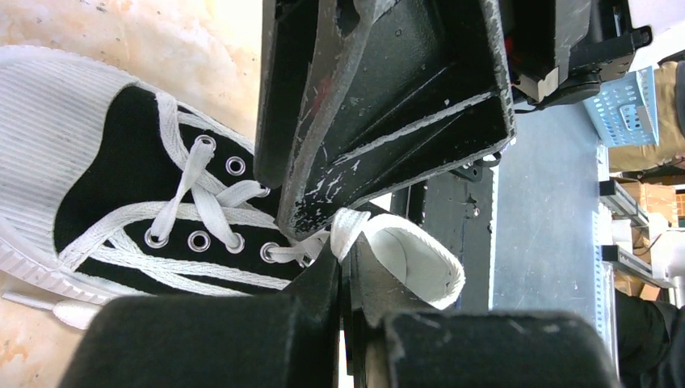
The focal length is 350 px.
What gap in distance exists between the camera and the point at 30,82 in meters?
0.12

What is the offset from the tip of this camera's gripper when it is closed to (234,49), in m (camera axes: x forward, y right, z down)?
(0.069, -0.071, -0.110)

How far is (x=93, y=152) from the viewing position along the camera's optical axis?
0.13 metres

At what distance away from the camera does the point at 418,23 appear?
8.2 cm

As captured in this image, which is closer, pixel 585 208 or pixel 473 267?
pixel 473 267

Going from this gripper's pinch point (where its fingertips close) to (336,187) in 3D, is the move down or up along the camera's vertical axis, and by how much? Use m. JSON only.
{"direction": "up", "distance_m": 0.021}

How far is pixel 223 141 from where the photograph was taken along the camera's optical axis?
154mm

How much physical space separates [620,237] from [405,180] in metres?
0.80

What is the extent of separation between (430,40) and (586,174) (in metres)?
0.67

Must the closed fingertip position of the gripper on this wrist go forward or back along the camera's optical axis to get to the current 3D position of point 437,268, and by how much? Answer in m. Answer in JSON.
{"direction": "forward", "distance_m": 0.056}

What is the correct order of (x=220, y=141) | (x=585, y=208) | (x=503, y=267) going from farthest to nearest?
(x=585, y=208) > (x=503, y=267) > (x=220, y=141)

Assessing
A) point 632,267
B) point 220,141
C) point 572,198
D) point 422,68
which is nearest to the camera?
point 422,68

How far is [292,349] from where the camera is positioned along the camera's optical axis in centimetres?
3.2

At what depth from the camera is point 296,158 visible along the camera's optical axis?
0.10 meters

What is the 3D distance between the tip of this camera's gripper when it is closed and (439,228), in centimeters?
19.8

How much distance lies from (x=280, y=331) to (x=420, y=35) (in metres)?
0.08

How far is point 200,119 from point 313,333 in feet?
0.44

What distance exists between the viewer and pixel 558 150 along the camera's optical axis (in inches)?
21.56

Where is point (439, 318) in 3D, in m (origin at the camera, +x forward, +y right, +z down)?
(0.033, 0.009, 0.012)

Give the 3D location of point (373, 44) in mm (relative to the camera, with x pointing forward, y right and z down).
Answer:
(80, 6, -34)

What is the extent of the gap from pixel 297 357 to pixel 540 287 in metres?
0.50

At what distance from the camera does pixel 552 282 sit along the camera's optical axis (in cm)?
47.9

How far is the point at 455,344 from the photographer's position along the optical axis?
0.03m

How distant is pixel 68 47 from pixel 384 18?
167 millimetres

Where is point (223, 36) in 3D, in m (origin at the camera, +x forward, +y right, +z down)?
(0.214, -0.077, -0.097)

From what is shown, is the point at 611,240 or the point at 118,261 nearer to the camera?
the point at 118,261

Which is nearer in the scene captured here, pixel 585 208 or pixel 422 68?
pixel 422 68
